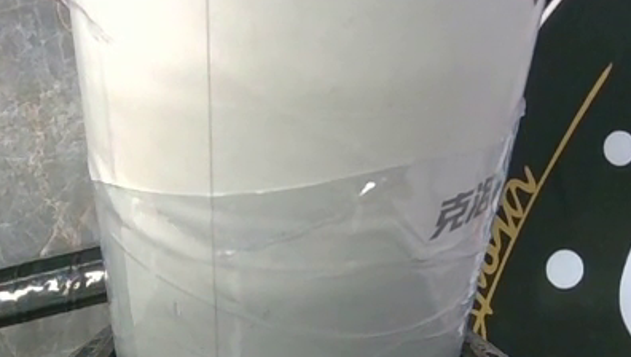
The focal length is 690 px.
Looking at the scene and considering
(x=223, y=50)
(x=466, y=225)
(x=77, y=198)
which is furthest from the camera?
(x=77, y=198)

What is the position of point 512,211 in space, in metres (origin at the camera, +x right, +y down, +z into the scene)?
(0.089, 0.016, 0.317)

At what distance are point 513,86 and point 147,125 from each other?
1.83 inches

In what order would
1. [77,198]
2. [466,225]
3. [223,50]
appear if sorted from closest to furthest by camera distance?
[223,50] < [466,225] < [77,198]

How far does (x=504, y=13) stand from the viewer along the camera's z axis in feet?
0.267

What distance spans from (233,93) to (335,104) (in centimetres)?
1.1

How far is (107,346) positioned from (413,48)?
0.258ft

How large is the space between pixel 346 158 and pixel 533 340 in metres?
0.261

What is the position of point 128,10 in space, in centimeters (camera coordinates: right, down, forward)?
(-2.0, -1.8, 7.7)

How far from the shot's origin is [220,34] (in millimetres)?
74

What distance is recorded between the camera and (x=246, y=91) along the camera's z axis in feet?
0.251

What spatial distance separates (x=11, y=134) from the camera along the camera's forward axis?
344 millimetres

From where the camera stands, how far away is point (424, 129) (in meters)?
0.082

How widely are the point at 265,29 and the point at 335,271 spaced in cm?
3.2

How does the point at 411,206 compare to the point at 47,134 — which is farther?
the point at 47,134

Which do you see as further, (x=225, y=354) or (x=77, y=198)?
(x=77, y=198)

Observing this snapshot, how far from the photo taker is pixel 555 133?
12.74 inches

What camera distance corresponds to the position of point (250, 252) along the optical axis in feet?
0.280

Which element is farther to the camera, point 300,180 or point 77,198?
point 77,198

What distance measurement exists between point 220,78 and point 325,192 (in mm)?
18

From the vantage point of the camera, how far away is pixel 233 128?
78 millimetres

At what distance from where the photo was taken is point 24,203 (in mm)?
338

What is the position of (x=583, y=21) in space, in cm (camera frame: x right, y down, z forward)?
(12.3, -7.1, 32.9)
